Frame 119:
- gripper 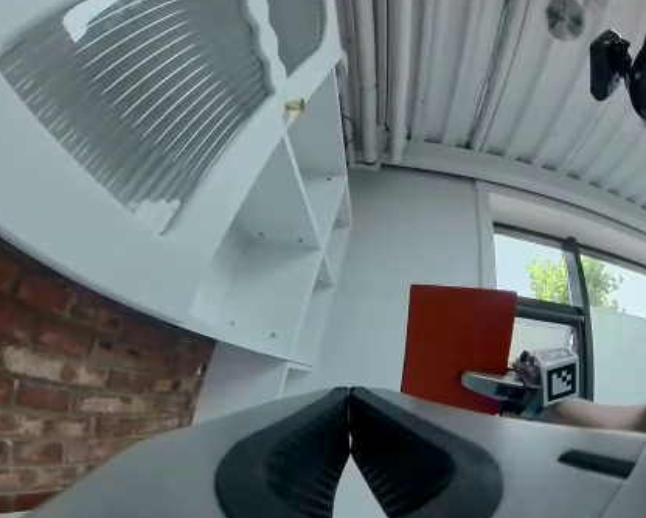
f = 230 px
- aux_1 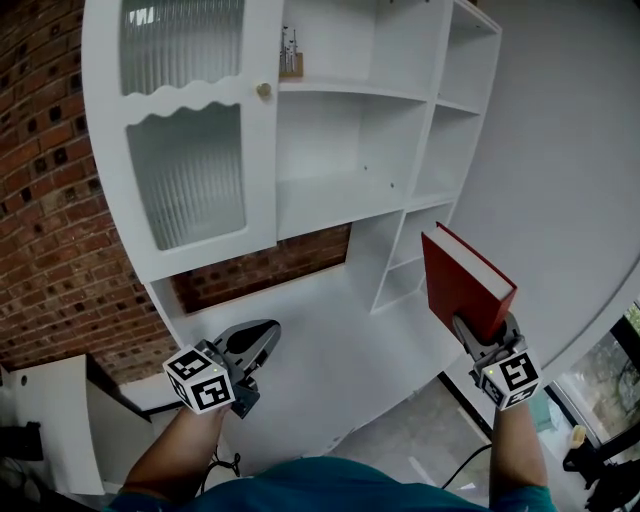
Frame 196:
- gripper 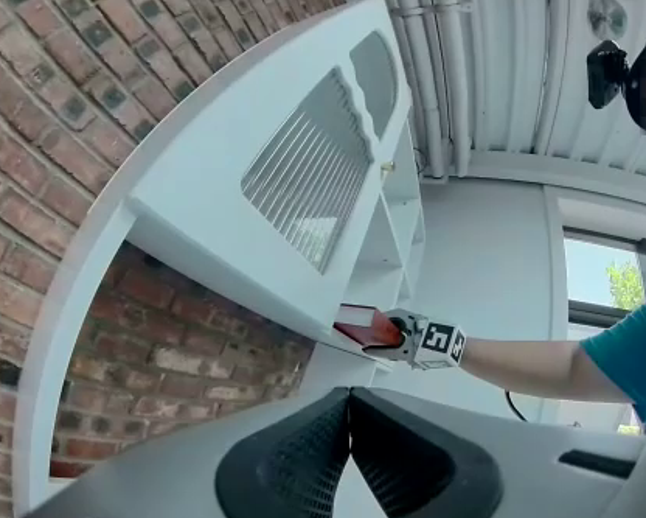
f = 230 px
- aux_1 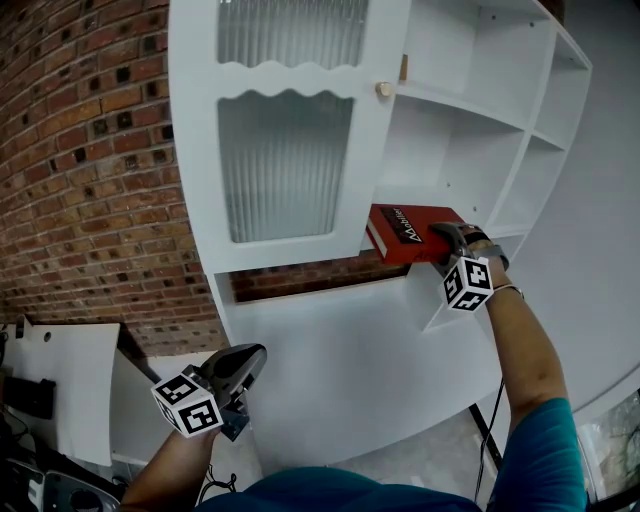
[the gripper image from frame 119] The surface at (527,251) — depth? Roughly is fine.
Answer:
about 59 in
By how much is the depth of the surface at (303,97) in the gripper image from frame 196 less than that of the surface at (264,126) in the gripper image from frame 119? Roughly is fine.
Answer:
2 in
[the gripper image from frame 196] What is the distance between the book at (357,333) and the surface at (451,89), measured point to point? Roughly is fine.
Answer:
about 49 in
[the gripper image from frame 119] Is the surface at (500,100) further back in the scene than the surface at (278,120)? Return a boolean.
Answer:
true
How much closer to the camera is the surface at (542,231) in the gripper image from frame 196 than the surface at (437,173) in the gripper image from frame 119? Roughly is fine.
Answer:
18 in
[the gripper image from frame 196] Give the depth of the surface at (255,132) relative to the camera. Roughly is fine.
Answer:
about 8 in
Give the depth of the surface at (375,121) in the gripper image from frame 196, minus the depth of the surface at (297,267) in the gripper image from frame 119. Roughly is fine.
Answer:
-9 in
